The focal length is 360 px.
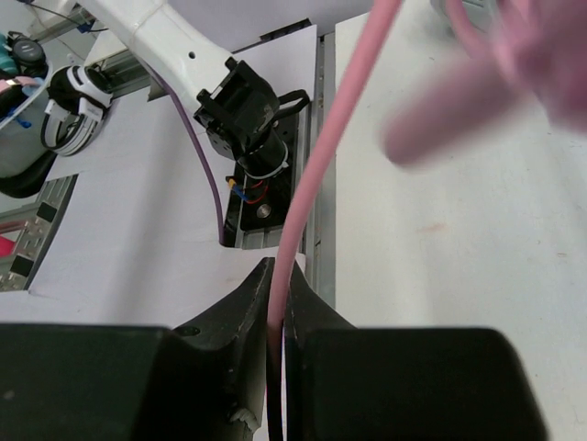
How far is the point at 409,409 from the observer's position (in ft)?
0.096

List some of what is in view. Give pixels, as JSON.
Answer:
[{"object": "thin pink cable", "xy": [307, 184]}]

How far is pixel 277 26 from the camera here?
0.643m

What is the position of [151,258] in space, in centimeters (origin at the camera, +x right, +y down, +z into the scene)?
(-20.4, 4.7, 51.5)

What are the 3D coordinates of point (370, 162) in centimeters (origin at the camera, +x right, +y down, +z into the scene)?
(9.2, -7.7, 43.6)

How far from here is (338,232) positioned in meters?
0.406

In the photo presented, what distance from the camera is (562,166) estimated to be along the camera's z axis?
340mm

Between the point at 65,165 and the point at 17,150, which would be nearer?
the point at 65,165

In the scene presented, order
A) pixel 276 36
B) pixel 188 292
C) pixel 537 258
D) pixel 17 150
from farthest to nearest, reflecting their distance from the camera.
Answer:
pixel 17 150, pixel 276 36, pixel 188 292, pixel 537 258

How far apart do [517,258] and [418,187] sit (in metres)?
0.121

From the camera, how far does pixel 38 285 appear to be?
1.943ft

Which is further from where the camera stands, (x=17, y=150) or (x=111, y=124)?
(x=17, y=150)

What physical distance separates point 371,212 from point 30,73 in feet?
3.283

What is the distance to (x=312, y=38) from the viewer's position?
0.608 metres

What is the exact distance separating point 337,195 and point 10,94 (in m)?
0.914

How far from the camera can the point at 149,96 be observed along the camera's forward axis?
75.2cm

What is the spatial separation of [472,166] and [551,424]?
239 millimetres

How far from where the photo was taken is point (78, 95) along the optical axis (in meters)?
0.720
